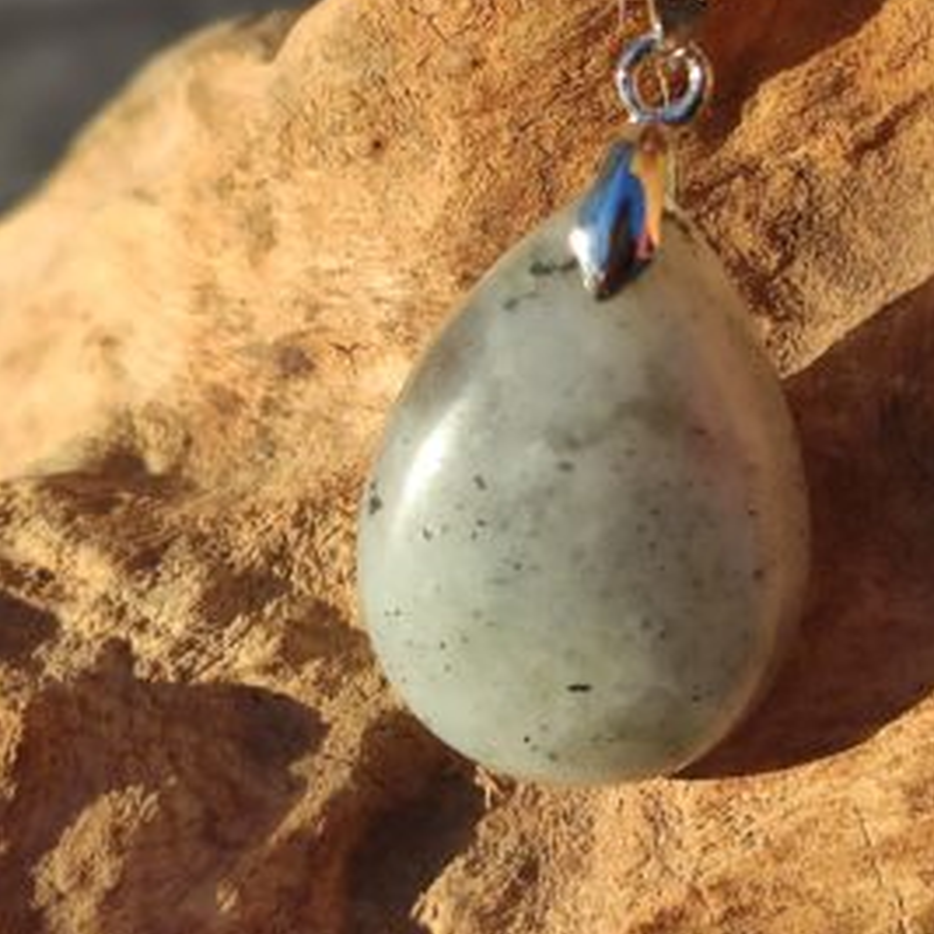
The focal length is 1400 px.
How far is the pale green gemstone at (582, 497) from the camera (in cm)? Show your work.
Opposite edges: (568, 213), (568, 786)
Physical span: about 3.5 cm
Span in pixels = 786 - 213 = 573 px
Distance = focal length * physical span / span in pixels = 1400 * 3.5 / 573 = 8.6 cm
